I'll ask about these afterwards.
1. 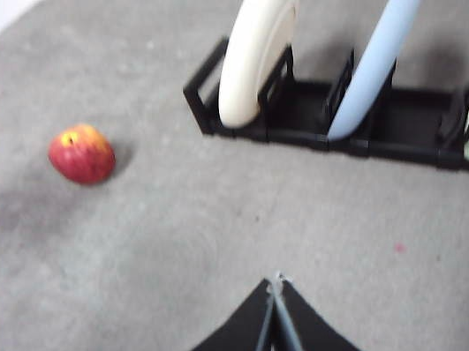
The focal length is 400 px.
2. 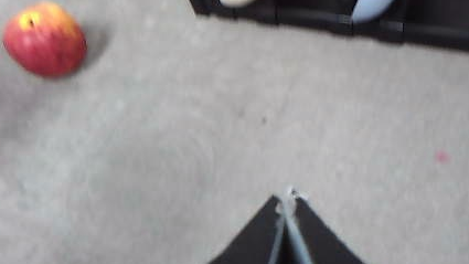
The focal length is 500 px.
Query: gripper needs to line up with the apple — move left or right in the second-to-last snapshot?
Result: left
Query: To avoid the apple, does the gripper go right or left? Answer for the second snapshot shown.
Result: right
